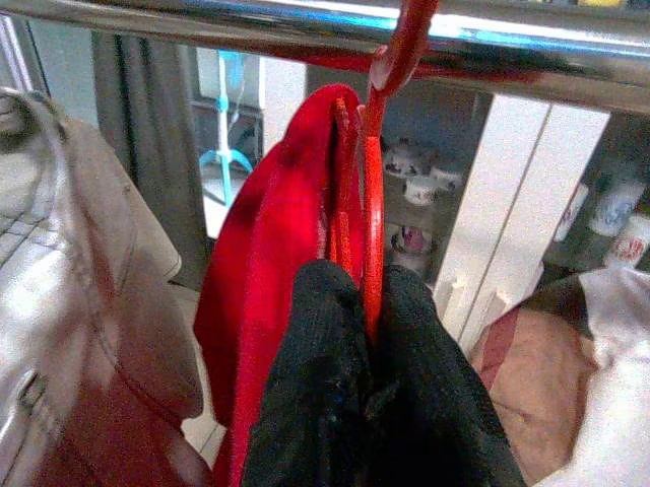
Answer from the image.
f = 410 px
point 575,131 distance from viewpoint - 45.9cm.
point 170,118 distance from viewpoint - 93.6cm.
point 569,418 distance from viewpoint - 21.8cm.
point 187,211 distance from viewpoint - 108.7cm.
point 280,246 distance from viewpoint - 14.6cm.
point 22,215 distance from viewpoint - 21.0cm.
